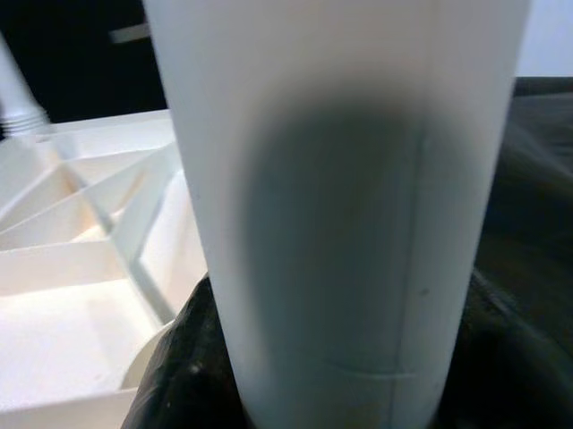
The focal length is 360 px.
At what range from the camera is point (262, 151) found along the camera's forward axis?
0.158ft

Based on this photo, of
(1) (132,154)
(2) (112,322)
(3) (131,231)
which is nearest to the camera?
(2) (112,322)

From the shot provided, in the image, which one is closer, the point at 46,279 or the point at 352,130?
the point at 352,130

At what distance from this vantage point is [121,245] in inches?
9.87

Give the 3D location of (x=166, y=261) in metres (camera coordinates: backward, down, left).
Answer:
(-0.235, 0.033, 0.079)

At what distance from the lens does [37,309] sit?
20.5 cm

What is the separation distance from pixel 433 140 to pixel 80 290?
8.98 inches

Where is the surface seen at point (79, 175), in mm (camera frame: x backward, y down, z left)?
(-347, -34, 202)

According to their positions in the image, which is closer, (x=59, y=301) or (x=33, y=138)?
(x=59, y=301)

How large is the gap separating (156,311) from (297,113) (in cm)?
18.0

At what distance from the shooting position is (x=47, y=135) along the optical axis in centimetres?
42.2

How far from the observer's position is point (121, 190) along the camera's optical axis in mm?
320

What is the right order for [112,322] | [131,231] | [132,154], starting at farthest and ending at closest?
[132,154], [131,231], [112,322]

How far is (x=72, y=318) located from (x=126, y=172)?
184mm

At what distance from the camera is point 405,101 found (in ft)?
0.147

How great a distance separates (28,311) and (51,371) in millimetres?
56

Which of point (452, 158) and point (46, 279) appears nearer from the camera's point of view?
point (452, 158)

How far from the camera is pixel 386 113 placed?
45 millimetres

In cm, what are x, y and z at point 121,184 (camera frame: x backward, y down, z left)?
(-32.8, -2.4, 15.2)

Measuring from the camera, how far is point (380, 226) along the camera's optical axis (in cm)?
5.0

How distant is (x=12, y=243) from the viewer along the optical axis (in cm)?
25.3

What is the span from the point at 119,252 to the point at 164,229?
0.037 m

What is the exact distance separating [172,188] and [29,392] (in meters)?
0.197
